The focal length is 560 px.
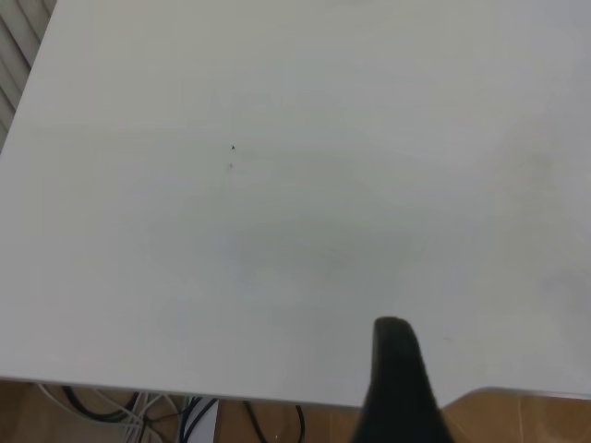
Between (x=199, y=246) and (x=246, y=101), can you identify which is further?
(x=246, y=101)

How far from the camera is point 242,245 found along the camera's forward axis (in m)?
0.522

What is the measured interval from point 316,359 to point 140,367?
0.146 m

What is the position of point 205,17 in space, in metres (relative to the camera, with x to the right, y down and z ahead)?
(-0.110, -0.240, 0.648)

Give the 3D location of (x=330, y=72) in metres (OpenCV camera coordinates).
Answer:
(0.031, -0.170, 0.616)

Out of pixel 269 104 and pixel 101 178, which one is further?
pixel 269 104

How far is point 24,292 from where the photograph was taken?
50.0cm

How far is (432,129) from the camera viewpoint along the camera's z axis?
1.915 ft

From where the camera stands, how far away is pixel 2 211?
0.535 metres

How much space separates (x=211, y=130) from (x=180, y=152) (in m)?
0.039

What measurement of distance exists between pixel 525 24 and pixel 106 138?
47.9cm

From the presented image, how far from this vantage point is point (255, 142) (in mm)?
574

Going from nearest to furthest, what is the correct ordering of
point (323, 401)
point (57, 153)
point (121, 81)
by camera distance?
point (323, 401) → point (57, 153) → point (121, 81)

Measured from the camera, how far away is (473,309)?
49.8cm

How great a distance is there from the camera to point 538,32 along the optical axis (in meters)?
0.645

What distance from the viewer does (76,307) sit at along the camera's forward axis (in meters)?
0.494

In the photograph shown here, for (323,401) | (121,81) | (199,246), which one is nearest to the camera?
(323,401)

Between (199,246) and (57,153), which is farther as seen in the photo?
(57,153)

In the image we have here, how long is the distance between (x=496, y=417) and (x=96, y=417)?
1.142 meters

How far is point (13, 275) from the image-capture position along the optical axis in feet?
1.663

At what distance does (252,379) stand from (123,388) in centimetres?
10.6

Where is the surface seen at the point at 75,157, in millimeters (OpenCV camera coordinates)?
(-224, -70, 563)

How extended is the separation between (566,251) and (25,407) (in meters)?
1.627
